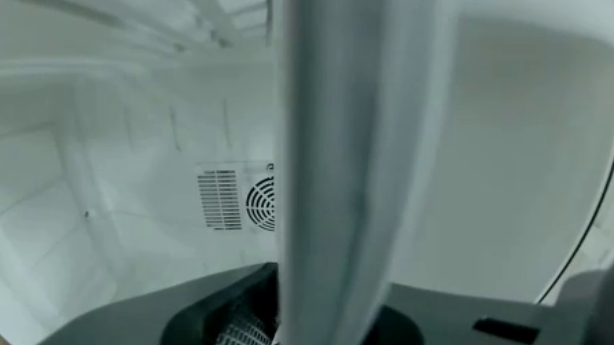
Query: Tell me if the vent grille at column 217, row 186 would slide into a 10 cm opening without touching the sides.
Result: yes
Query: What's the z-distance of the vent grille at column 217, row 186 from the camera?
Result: 24.4 cm
